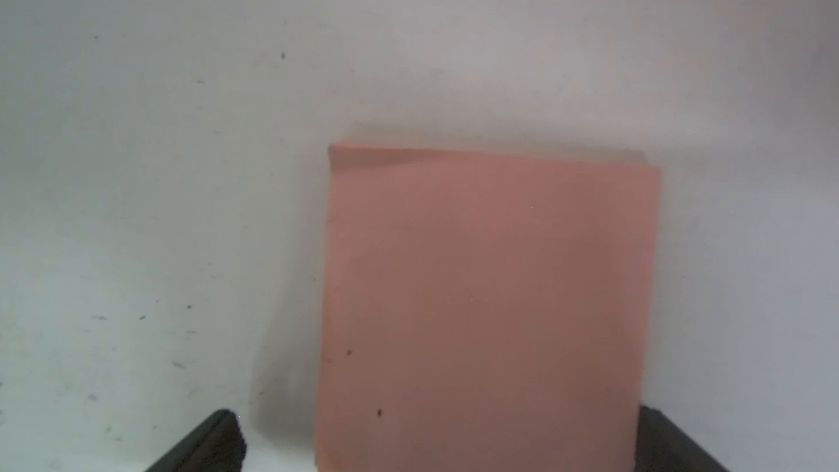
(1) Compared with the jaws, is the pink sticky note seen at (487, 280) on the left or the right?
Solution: right
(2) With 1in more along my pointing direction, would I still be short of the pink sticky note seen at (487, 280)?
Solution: No
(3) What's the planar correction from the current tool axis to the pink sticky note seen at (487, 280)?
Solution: Right 0.4in, up 1.3in
